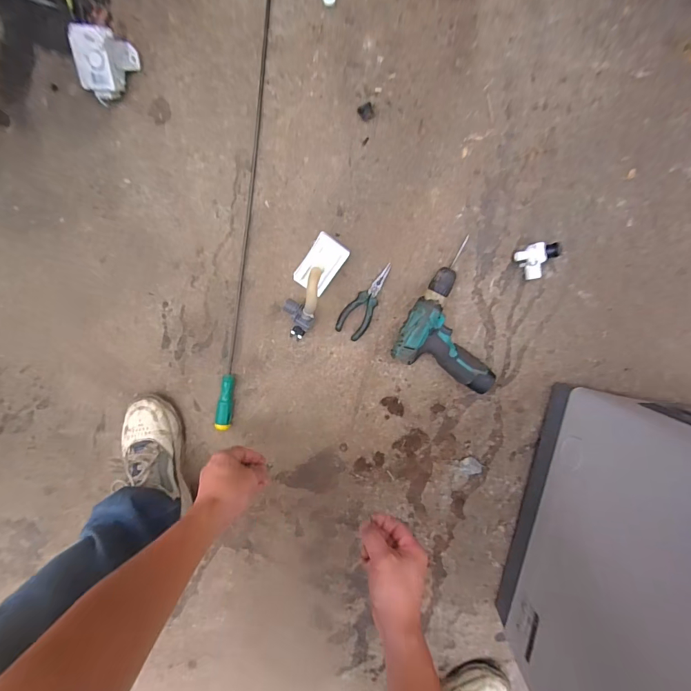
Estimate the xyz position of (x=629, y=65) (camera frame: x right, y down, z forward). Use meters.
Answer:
(0.480, -0.473, 0.658)

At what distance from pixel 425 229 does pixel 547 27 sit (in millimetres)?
372

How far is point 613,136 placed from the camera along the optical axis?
0.68 metres

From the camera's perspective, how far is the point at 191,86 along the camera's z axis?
0.67 metres

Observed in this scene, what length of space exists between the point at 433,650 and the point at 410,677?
0.56 m

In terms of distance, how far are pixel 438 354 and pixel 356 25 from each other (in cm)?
57.2

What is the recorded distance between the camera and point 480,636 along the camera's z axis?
32.98 inches

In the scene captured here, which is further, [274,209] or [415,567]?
[274,209]

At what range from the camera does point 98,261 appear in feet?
2.46

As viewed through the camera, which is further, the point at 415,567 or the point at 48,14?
the point at 48,14

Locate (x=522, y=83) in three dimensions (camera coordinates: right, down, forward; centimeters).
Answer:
(30.3, -45.0, 66.6)

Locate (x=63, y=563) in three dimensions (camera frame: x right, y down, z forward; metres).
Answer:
(-0.349, 0.270, 0.480)

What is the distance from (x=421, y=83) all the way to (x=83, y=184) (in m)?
0.63

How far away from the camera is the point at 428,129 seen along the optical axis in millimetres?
682

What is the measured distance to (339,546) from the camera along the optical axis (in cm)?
82.0

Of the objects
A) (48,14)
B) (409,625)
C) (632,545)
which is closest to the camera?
(409,625)

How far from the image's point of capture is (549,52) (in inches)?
25.76

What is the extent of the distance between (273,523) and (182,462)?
22.6 centimetres

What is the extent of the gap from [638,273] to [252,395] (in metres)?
0.78

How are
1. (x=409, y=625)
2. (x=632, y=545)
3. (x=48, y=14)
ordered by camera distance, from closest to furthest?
1. (x=409, y=625)
2. (x=632, y=545)
3. (x=48, y=14)

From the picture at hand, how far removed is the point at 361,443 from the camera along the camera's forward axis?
2.614ft

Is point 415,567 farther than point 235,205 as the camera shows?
No

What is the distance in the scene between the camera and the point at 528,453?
79.1 cm
